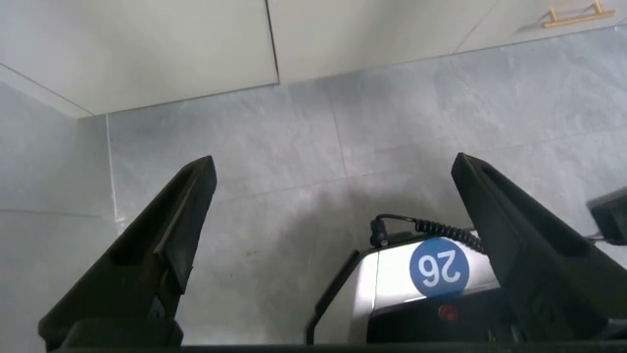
Input: Compute the depth of the grey tiled floor @ (323, 108) in camera coordinates. Answer in centimeters. Leave out the unit.
Output: 79.6
Input: Report the depth value at pixel (90, 149). Answer in centimeters. Leave out the unit.
Output: 64.5
Input: Which sits further from the lens, pixel (308, 272) or pixel (368, 323)?
Output: pixel (308, 272)
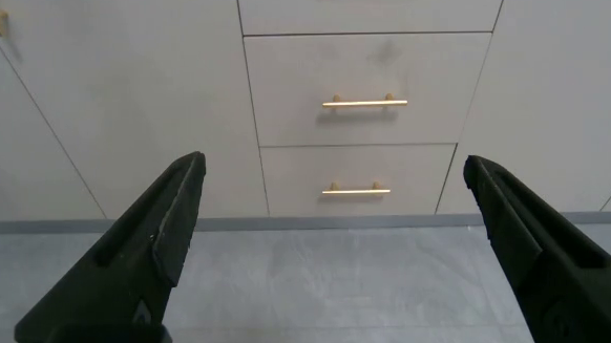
Input: Compute the depth of the bottom drawer @ (357, 168) in camera coordinates. Answer in centimeters. Leave out the unit.
Output: 68.3
Input: Report the depth value at pixel (278, 23). Answer in centimeters. Leave out the unit.
Output: 48.7
Input: Which sits further from the lens, pixel (196, 278) or pixel (340, 141)?
Output: pixel (196, 278)
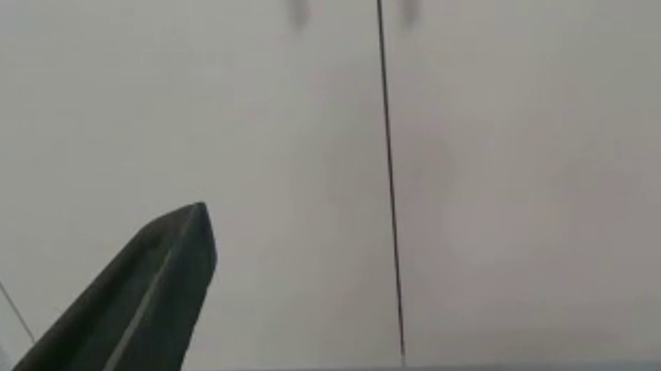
Input: Compute the depth of the doors @ (600, 99) in camera coordinates. Answer in centimeters. Leave out the unit.
Output: 49.0
Input: Report the depth value at pixel (314, 337). Answer in centimeters. Leave out the unit.
Output: 70.4
Input: Which sits further from the lens, pixel (480, 361) or pixel (487, 284)?
Output: pixel (480, 361)
